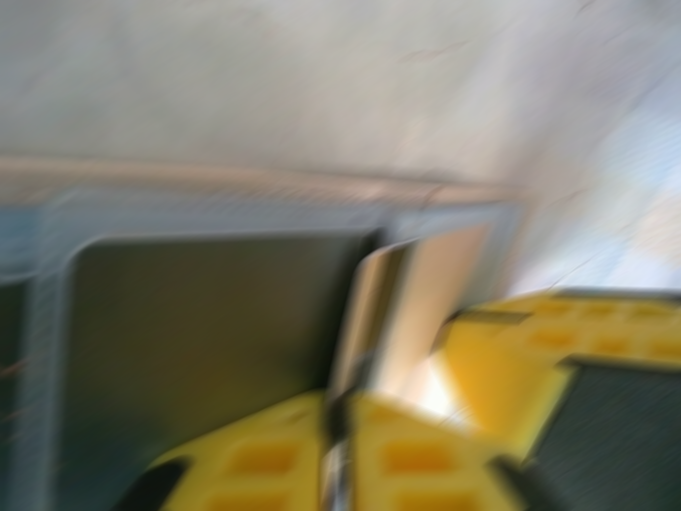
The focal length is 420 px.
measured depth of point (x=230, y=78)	0.06m
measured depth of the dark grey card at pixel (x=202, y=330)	0.07m
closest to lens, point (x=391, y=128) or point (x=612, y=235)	point (x=391, y=128)
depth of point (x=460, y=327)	0.12m
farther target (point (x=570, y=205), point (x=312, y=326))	point (x=570, y=205)
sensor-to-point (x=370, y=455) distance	0.06m
